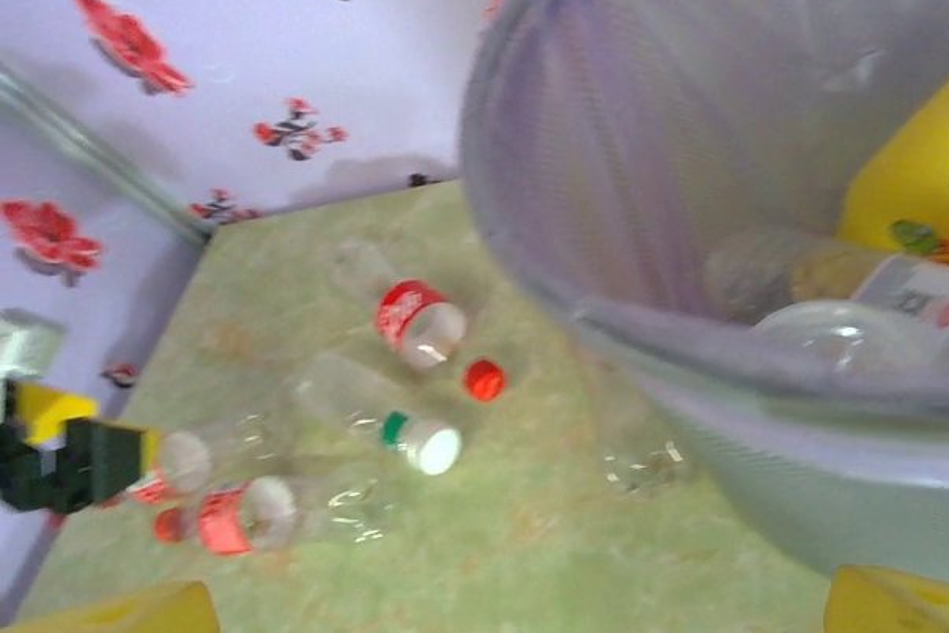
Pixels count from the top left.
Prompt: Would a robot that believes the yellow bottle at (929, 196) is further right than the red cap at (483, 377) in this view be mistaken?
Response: no

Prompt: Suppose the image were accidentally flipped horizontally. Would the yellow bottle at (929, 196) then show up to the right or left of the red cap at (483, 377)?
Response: left

